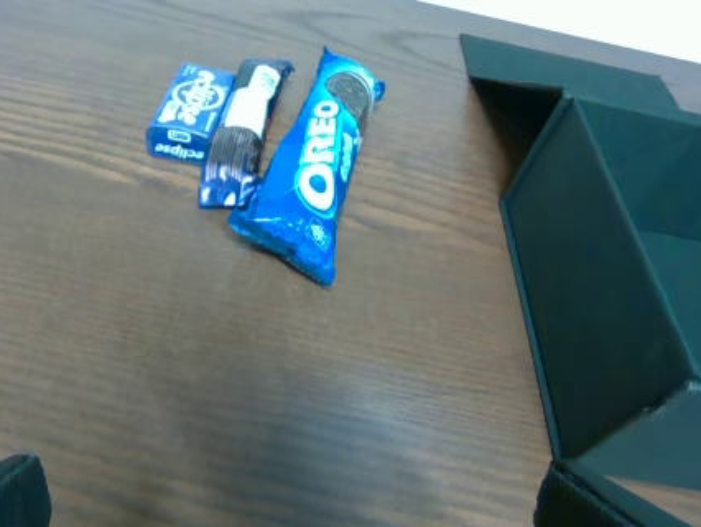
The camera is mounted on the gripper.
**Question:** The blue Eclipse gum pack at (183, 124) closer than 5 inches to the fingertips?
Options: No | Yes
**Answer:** No

